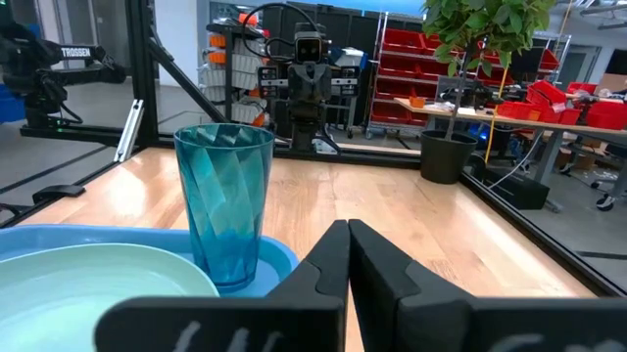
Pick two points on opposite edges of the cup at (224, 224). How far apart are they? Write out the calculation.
Physical size ≈ 16.9 cm
Edges: (224, 124), (224, 291)
Apparent size = 291 − 124 = 167 px
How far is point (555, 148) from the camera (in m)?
3.088
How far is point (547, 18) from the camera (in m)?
0.522
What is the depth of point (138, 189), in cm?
52.7
